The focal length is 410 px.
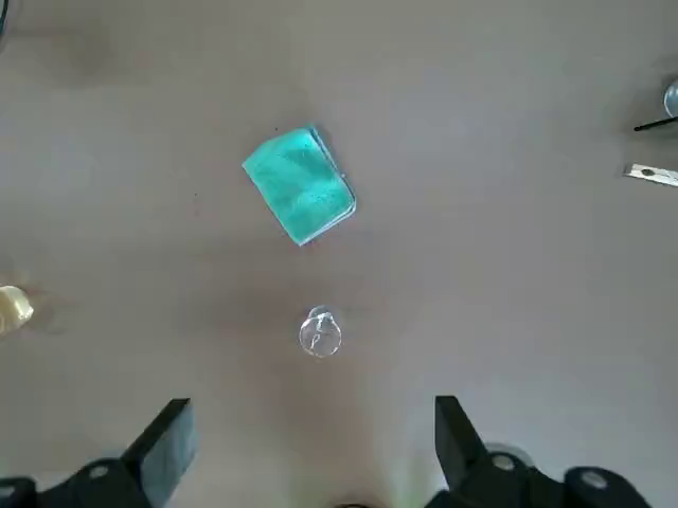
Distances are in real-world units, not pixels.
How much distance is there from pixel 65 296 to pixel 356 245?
0.480 metres

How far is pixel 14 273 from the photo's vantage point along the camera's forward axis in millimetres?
657

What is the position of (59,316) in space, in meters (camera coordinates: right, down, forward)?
(-0.461, 0.101, 0.668)

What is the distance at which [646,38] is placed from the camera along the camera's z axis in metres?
0.537

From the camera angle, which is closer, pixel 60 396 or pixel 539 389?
pixel 539 389

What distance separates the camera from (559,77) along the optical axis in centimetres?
55.3

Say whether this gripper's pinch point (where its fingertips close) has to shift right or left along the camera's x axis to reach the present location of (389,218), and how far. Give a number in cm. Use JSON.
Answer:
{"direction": "right", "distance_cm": 8.0}

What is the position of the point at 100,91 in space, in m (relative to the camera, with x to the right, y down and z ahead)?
(-0.350, -0.240, 0.592)

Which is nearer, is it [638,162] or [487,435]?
[638,162]

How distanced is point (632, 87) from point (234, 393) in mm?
740

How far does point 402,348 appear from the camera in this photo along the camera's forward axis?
0.645 metres

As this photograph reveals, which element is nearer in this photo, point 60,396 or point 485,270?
point 485,270

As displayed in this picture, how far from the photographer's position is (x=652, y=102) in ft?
1.810

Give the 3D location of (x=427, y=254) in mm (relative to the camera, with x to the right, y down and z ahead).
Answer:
(130, -2, 613)

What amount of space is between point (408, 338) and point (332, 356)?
12.4 cm

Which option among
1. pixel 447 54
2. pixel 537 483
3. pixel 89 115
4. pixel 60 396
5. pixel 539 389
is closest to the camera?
pixel 537 483

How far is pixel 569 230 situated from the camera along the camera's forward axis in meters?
0.593

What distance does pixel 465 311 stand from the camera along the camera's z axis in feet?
2.057

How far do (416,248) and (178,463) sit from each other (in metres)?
0.517

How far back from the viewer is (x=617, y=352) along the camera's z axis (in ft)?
2.056

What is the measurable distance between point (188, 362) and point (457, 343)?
1.426ft

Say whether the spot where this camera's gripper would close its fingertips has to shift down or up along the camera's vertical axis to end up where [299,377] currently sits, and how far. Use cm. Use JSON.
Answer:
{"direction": "down", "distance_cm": 14.3}

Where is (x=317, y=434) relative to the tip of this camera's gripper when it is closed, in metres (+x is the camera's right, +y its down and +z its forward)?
(-0.030, 0.245, 0.528)

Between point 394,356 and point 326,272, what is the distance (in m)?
0.172

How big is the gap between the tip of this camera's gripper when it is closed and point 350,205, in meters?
0.459

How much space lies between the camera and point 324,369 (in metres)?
0.660

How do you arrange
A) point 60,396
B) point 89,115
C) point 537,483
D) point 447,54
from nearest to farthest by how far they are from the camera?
point 537,483, point 447,54, point 89,115, point 60,396
